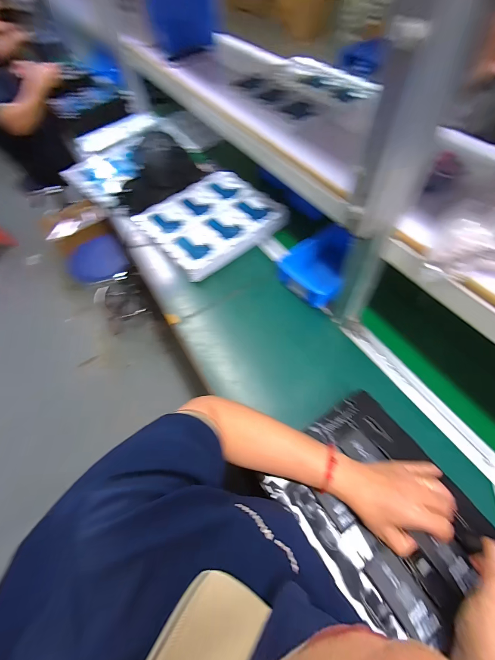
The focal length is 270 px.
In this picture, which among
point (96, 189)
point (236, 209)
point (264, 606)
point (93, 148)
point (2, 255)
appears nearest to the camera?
point (264, 606)

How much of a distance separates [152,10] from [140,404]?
1654mm

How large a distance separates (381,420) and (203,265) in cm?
48.9

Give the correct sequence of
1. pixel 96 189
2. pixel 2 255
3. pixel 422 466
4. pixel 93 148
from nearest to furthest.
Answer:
1. pixel 422 466
2. pixel 96 189
3. pixel 93 148
4. pixel 2 255

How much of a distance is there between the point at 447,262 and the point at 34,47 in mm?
2678

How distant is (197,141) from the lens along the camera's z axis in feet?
3.36

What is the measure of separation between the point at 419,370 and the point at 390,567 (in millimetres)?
332

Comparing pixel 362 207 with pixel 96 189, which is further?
pixel 96 189

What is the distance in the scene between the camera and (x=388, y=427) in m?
0.42

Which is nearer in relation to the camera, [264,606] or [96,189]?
[264,606]

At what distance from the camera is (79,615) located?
0.439 feet

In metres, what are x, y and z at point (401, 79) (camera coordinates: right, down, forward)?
(0.130, -0.212, 0.229)

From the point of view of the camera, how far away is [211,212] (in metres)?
0.74

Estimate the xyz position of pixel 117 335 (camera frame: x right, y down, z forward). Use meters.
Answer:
(-0.724, 0.032, 1.501)

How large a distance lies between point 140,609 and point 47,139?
1.99m

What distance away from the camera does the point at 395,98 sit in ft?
0.78

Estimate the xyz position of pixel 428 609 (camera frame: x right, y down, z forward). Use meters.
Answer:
(0.210, 0.324, 0.314)

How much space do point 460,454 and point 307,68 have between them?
0.92 metres

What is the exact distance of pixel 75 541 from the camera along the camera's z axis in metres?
0.15

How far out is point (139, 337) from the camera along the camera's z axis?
59.37 inches

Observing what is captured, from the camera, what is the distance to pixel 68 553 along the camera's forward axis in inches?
5.95

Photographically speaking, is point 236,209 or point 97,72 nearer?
point 236,209

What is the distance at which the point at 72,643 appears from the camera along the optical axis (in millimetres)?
126
